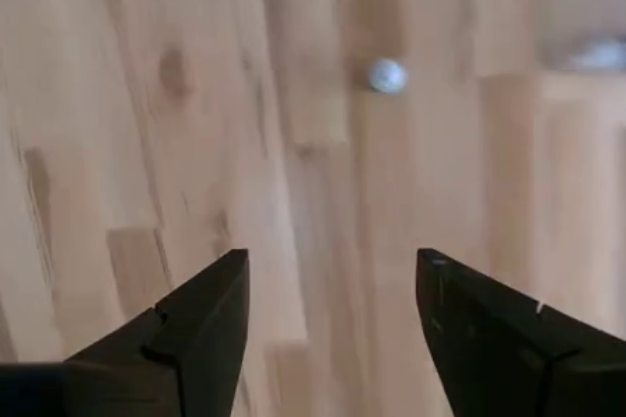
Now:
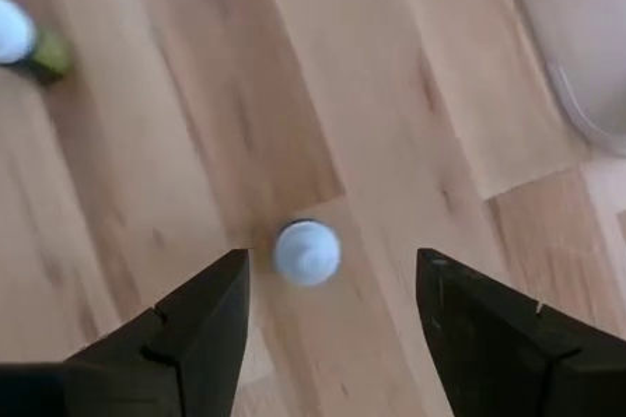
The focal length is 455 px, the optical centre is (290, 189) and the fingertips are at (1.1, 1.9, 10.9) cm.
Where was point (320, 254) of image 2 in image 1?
[394, 79]
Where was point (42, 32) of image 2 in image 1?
out of view
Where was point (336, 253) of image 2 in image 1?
[403, 80]
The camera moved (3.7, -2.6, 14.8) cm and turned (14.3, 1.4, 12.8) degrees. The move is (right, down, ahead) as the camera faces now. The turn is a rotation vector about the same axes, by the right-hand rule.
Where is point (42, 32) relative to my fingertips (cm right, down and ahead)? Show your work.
In image 1: out of view, so can't triangulate
Depth by eye ≈ 13.9 cm
Right of the camera = (x − centre x) × depth / focal length = (42 − 290) × 13.9 / 455 = -7.6 cm
Down from the camera = (y − centre y) × depth / focal length = (32 − 189) × 13.9 / 455 = -4.8 cm
Offset = (right, down, depth) − fingertips = (-7.6, -4.8, 13.9) − (1.1, 1.9, 10.9) = (-8.7, -6.7, 3.0) cm
Would closing now pinch that exact spot? no
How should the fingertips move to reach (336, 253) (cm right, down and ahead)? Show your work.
In image 1: (403, 80)
Lens distortion: small
With the camera's turn undone = (403, 80) rotated by (-14.3, -1.4, -12.8) degrees = (374, 175)
Parallax in y = 175 − 253 = -78 px
Pixels from centre = 175 − 189 = -14 px
Depth = (focal length × move down − pixels from centre × move ahead) / parallax = (455 × (-2.6) − (-14) × 14.8) / (-78) = (-1183 − (-207.2)) / (-78) = -975.8 / (-78) = 12.5 cm
Right of the camera = (x − centre x) × depth / focal length = (336 − 290) × 12.5 / 455 = 1.3 cm
Down from the camera = (y − centre y) × depth / focal length = (253 − 189) × 12.5 / 455 = 1.8 cm
Offset = (right, down, depth) − fingertips = (1.3, 1.8, 12.5) − (1.1, 1.9, 10.9) = (0.2, -0.1, 1.6) cm
Would closing now pinch that exact spot? no
